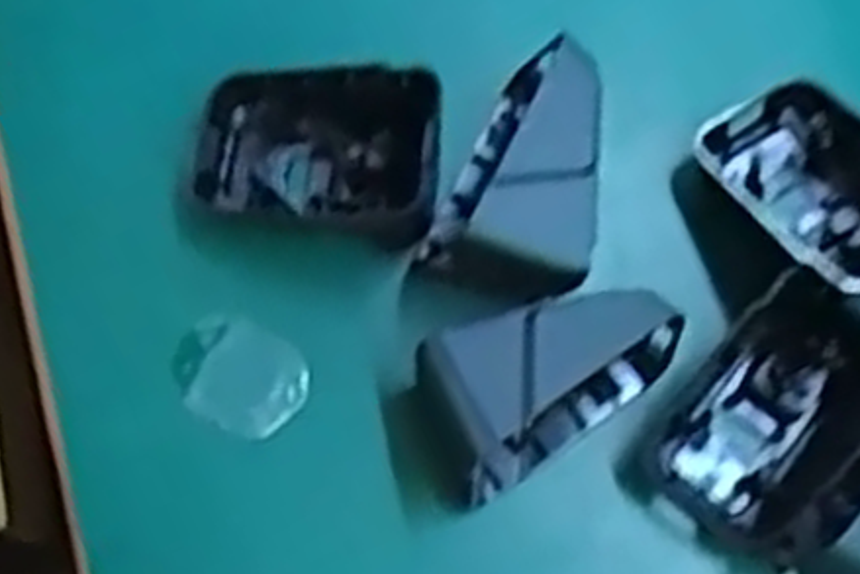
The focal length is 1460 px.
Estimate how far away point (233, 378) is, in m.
0.404
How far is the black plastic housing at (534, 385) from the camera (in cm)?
38.7
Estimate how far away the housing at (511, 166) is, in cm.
40.0
